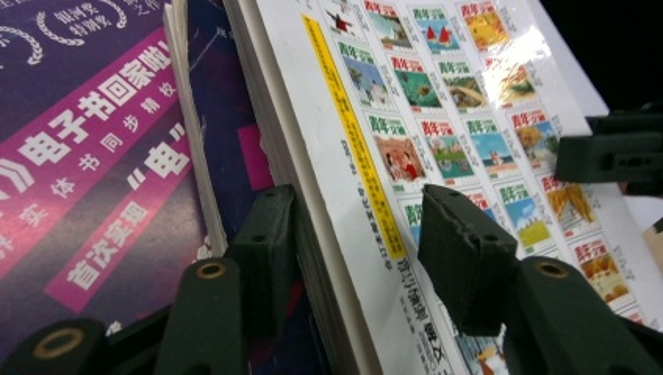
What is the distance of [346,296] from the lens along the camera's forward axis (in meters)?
0.09

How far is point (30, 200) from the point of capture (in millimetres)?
89

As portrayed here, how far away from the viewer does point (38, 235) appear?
0.287 feet

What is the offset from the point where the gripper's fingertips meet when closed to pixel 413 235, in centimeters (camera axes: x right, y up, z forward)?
(1.9, -0.9, 0.6)

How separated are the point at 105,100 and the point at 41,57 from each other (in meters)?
0.02

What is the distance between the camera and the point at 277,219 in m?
0.08

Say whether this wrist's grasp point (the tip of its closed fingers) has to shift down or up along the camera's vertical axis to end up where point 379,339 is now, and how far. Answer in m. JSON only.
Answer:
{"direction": "down", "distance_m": 0.031}

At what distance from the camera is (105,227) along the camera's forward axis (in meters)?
0.10

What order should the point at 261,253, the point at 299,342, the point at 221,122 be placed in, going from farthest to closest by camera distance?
the point at 221,122 → the point at 299,342 → the point at 261,253

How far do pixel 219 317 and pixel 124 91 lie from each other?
0.10 m

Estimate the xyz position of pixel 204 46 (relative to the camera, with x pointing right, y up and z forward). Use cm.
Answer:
(-4.5, 5.0, 11.9)

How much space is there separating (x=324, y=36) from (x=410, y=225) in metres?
0.09

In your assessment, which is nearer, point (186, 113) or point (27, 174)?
point (27, 174)

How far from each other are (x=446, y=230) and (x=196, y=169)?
0.270 ft

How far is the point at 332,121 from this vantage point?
115mm

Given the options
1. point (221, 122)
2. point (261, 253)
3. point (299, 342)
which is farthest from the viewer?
point (221, 122)

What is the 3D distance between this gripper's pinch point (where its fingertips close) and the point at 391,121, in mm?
58

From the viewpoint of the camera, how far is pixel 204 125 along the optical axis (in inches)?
4.38

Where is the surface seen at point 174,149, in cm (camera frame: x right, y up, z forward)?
(-5.4, 1.3, 11.6)

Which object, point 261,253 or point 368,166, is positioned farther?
point 368,166

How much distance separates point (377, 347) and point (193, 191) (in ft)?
0.25

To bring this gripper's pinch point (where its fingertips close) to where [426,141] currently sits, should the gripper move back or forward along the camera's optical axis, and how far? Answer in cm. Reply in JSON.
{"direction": "forward", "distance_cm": 5.2}

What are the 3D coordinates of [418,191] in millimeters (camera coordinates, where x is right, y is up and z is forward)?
(35, -1, 138)

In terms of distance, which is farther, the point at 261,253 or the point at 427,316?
the point at 427,316

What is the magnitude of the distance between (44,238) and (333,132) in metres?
0.09

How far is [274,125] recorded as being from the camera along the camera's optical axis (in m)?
0.10

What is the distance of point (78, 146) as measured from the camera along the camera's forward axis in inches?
3.98
